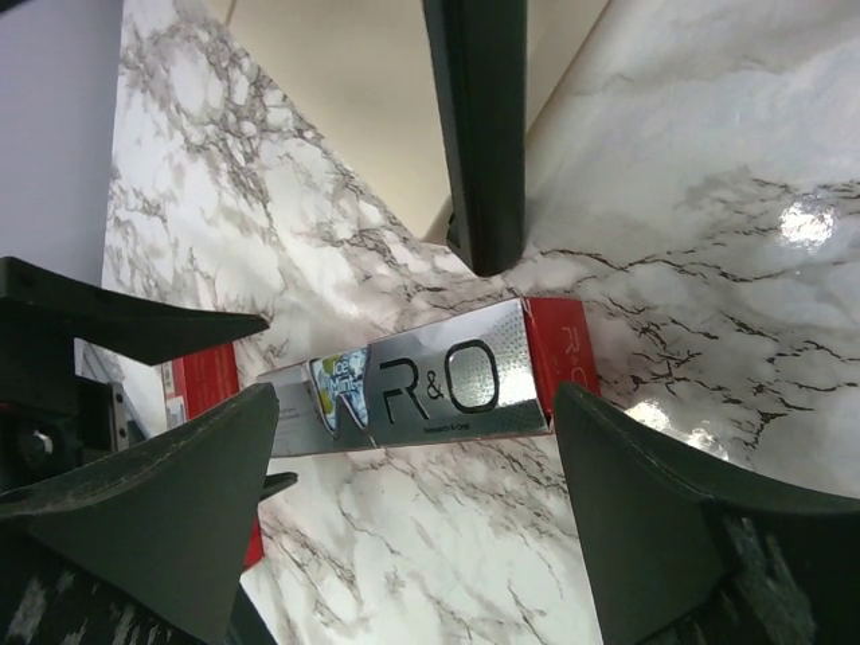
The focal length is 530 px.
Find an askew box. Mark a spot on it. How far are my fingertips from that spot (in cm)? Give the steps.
Where the fingertips would meet: at (411, 395), depth ≈ 14.9 cm
Askew box: at (476, 375), depth ≈ 18.7 cm
Forward = object depth − fingertip depth = 18.7 − 14.9 = 3.8 cm
Right of the fingertips ≈ 2.1 cm
Down from the fingertips ≈ -0.2 cm
Distance = √(forward² + right² + down²) = √(3.8² + 2.1² + (-0.2)²) = 4.3 cm
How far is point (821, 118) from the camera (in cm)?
14.9
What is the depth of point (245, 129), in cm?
37.8
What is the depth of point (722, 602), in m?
0.064
